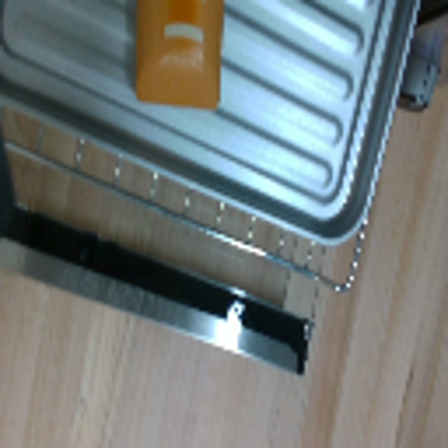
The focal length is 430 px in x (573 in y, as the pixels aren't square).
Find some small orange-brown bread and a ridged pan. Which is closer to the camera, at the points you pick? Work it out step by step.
Small orange-brown bread: pixel (180, 50), depth ≈ 22.9 cm
Ridged pan: pixel (264, 131), depth ≈ 28.3 cm
Comparison: 22.9 < 28.3
Answer: small orange-brown bread
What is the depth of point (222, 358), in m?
0.38
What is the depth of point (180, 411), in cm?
37.2
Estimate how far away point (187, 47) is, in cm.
22.9
